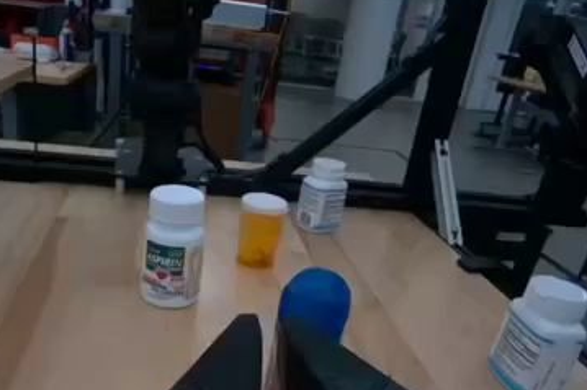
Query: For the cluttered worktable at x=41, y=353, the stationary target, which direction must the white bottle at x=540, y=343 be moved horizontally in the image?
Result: left
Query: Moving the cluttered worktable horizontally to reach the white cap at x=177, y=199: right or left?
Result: right
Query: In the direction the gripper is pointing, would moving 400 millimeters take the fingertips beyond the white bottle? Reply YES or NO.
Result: YES
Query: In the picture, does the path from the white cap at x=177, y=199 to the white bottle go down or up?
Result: down
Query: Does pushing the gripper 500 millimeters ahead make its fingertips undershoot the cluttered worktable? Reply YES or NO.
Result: NO
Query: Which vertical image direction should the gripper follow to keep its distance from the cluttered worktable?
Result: up
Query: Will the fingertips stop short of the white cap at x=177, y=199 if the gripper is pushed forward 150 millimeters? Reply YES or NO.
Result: YES
